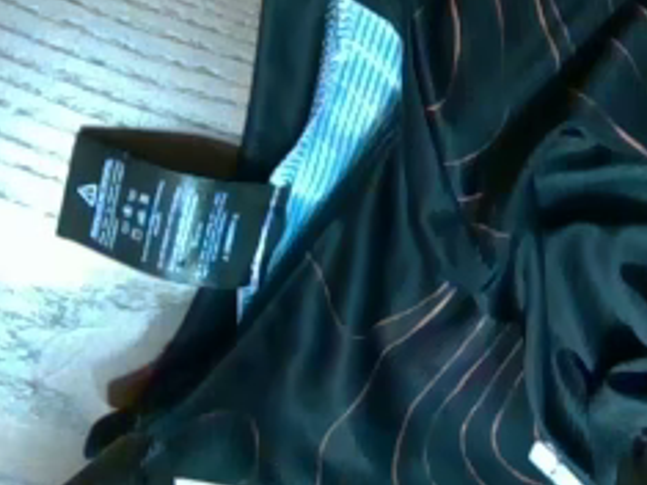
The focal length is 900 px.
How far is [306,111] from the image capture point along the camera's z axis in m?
0.221

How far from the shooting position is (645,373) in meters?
0.232

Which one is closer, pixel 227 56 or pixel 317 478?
pixel 227 56

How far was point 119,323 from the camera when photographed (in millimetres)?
252

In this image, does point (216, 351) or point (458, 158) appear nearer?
point (458, 158)

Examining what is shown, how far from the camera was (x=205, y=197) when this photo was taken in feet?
0.740

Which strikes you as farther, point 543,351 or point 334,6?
point 543,351

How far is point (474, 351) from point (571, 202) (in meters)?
0.051

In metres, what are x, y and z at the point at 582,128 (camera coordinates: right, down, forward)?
(0.064, -0.028, 0.213)

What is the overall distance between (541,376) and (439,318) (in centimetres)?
3.1

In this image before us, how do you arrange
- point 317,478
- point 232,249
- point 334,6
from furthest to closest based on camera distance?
1. point 317,478
2. point 232,249
3. point 334,6

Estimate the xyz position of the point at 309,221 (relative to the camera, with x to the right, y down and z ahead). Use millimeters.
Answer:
(-3, -6, 233)

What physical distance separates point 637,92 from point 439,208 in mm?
57

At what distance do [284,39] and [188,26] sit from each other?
0.081 ft

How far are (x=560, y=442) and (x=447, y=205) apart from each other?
0.073 m

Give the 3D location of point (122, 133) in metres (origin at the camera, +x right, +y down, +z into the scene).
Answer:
(-0.050, -0.028, 0.230)

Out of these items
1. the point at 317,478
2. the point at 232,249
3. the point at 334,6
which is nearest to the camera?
the point at 334,6

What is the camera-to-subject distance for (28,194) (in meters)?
0.235

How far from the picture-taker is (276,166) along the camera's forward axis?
0.750 feet

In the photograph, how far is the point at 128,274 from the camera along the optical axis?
246 millimetres

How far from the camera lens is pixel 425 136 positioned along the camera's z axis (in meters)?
0.217

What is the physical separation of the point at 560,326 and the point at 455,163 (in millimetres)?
52

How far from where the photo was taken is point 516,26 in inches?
8.32
